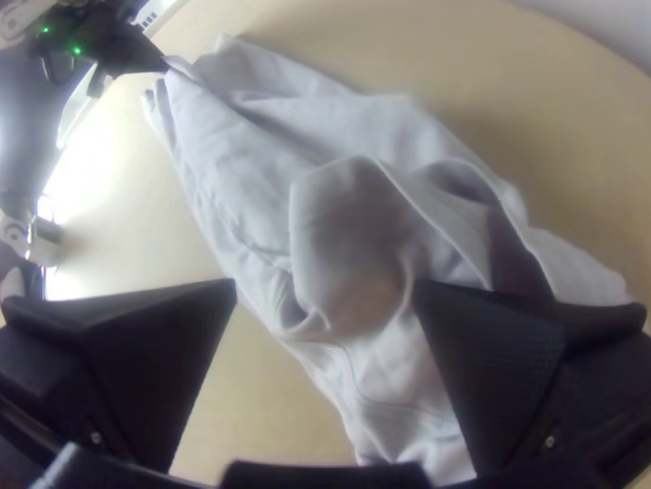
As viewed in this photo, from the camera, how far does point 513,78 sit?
0.197m

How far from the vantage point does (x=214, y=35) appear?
37.1cm

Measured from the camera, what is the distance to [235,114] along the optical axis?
9.56 inches

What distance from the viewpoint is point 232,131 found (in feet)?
0.766

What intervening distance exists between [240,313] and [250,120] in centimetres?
15.7

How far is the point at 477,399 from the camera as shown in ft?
0.228

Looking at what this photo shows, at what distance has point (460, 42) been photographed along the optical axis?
22.2cm

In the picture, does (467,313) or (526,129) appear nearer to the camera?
(467,313)

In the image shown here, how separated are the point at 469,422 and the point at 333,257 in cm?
8.6

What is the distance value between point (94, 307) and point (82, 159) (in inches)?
23.41

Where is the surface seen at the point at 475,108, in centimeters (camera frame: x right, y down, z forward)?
(11.8, -10.3, 20.5)

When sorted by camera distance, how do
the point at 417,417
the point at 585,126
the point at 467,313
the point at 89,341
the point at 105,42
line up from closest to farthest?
the point at 89,341 → the point at 467,313 → the point at 417,417 → the point at 585,126 → the point at 105,42

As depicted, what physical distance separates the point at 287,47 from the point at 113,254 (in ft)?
1.067

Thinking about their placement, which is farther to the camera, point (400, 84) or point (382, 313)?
point (400, 84)

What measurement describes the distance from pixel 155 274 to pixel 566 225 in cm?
35.8

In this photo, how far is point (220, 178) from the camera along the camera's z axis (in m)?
0.222

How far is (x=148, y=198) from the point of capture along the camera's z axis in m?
0.316

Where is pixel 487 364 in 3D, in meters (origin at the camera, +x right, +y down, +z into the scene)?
(0.040, 0.031, 0.067)

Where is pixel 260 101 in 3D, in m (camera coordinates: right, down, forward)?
(-0.057, -0.122, 0.245)

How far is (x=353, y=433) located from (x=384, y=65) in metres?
0.288

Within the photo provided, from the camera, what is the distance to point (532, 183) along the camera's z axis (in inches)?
7.02

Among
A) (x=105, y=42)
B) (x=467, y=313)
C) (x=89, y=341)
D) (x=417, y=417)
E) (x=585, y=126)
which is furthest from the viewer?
(x=105, y=42)
